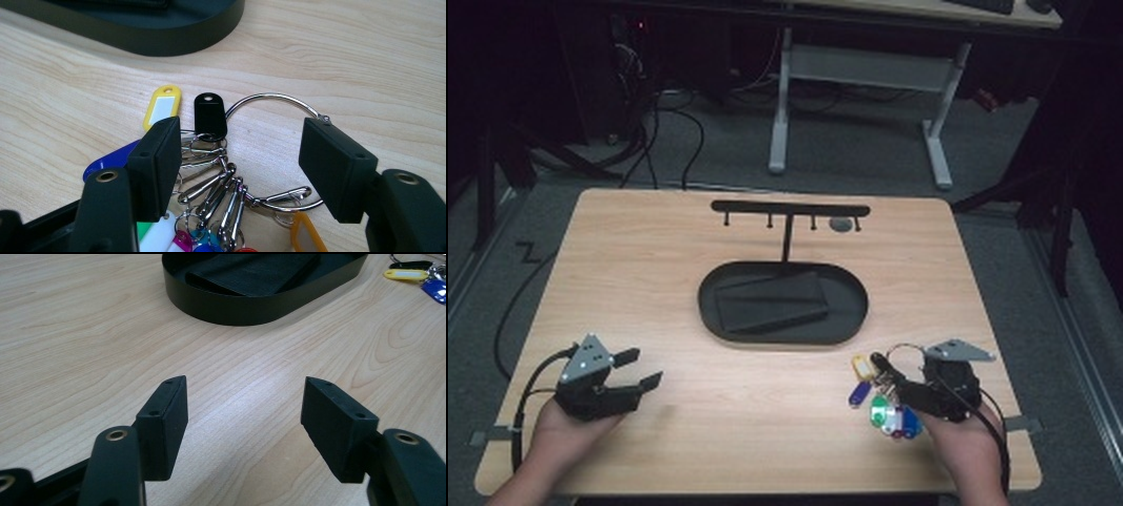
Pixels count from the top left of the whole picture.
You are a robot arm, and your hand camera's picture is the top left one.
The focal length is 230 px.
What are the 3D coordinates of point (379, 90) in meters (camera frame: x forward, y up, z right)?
(0.185, 0.029, 0.127)

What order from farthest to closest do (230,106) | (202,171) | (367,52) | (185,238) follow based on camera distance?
(367,52) → (230,106) → (202,171) → (185,238)

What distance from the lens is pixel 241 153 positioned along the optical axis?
15.6 cm

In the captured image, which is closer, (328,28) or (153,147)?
(153,147)

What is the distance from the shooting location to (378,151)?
6.32 inches

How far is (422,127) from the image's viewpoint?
0.560ft

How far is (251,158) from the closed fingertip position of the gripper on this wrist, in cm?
4.7

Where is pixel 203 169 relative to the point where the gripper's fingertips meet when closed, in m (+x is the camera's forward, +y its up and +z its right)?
(0.037, -0.022, -0.021)

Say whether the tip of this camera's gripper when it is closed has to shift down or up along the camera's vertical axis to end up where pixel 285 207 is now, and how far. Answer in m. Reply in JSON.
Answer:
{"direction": "down", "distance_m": 0.041}

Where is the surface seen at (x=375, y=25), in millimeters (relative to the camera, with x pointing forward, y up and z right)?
(220, 97, 148)

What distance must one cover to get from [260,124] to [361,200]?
0.10 meters

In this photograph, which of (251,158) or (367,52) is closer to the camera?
(251,158)

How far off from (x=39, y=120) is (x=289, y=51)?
0.20m

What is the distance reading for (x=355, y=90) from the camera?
0.604 feet

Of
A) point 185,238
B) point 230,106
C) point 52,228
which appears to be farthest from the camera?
point 230,106

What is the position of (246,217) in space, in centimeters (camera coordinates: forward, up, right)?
(13.8, -5.6, 1.5)

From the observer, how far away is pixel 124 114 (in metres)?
0.17

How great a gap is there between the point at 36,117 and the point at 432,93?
0.31 metres

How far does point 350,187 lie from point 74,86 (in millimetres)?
193

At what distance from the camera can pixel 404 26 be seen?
221 millimetres

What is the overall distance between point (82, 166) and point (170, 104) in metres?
0.07

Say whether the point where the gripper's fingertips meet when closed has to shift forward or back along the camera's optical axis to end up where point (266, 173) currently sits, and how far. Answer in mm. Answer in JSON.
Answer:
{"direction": "forward", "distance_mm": 38}

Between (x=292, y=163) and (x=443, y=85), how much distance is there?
0.501 ft

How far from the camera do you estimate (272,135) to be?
16.3 centimetres

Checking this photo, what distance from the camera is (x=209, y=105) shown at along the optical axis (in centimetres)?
16.4

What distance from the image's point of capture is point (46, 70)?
181 mm

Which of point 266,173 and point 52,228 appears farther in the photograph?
point 266,173
